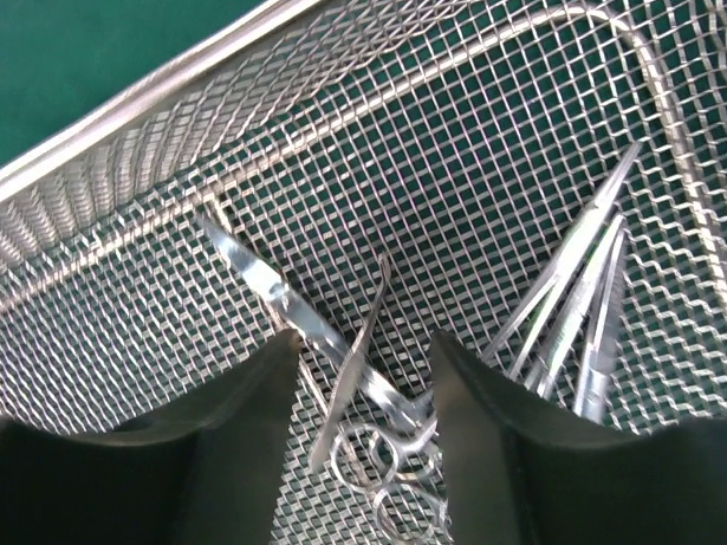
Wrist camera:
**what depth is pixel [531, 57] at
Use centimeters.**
The camera is 14.4 cm from pixel [531, 57].

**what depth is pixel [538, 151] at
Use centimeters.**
The camera is 15.1 cm from pixel [538, 151].

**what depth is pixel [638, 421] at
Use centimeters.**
The camera is 16.8 cm from pixel [638, 421].

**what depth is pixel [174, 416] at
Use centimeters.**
The camera is 7.8 cm from pixel [174, 416].

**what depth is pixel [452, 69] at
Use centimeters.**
The camera is 14.9 cm from pixel [452, 69].

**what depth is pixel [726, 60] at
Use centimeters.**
The camera is 13.3 cm from pixel [726, 60].

